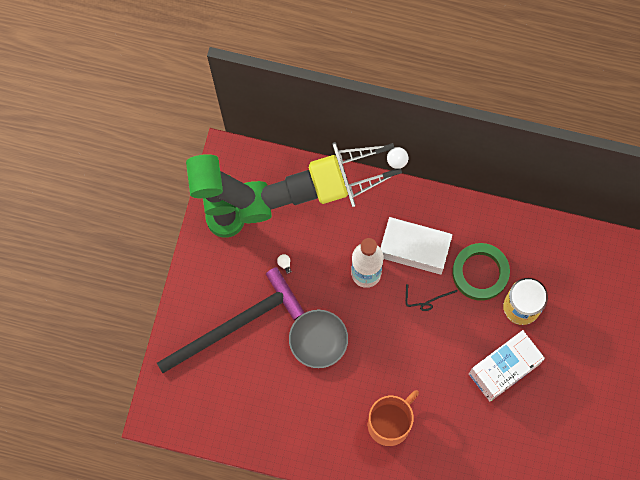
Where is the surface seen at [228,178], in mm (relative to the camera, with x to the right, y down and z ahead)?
(-167, -112, 2533)

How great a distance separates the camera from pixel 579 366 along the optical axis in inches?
107.83

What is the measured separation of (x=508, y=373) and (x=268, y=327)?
0.484 m

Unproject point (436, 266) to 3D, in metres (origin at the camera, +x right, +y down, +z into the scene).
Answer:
(0.230, 0.052, 2.737)

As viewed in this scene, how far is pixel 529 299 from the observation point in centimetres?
266.1

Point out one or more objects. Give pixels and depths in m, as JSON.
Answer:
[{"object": "hammer", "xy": [239, 321], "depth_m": 2.744}]

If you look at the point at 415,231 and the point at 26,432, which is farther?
the point at 26,432

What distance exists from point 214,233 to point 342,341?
0.340 m

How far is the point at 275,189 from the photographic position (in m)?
2.579

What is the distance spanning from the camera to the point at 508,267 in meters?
2.765

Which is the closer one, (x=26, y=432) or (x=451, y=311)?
(x=451, y=311)

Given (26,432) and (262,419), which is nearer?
(262,419)

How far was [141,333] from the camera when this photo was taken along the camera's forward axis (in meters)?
3.442

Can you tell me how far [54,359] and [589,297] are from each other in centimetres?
137.6

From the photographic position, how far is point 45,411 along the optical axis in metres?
3.398

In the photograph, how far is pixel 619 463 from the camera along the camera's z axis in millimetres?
2692

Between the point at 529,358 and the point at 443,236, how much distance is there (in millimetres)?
296

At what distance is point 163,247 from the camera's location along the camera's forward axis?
3495 millimetres
